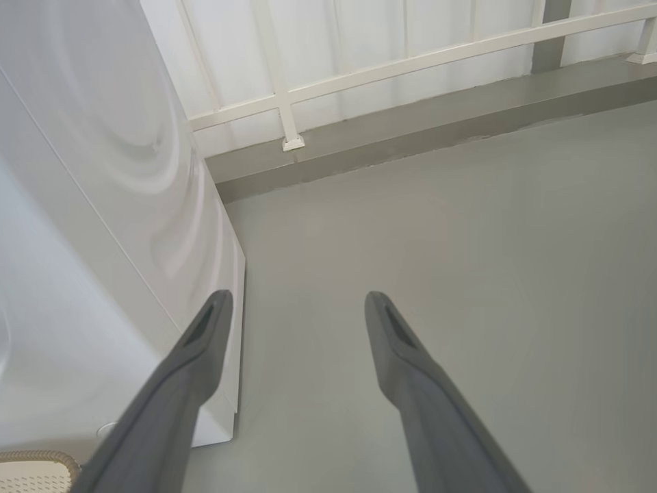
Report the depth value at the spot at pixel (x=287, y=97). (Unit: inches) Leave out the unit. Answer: 43.8
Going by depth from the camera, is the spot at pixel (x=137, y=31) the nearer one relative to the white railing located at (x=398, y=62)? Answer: yes
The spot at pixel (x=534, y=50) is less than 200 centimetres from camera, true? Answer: yes
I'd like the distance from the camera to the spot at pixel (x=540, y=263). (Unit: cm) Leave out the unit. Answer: 66.8
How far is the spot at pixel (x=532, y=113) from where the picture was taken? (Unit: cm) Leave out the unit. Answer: 111.9
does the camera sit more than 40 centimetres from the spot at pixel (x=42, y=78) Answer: no
